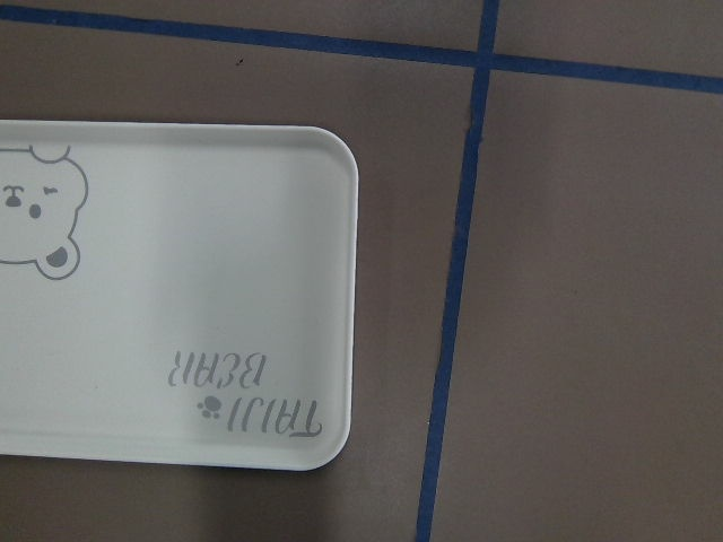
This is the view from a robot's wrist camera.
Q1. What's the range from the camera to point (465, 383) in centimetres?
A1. 34.6

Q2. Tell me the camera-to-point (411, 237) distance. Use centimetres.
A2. 34.4

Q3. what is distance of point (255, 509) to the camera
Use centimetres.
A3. 35.3

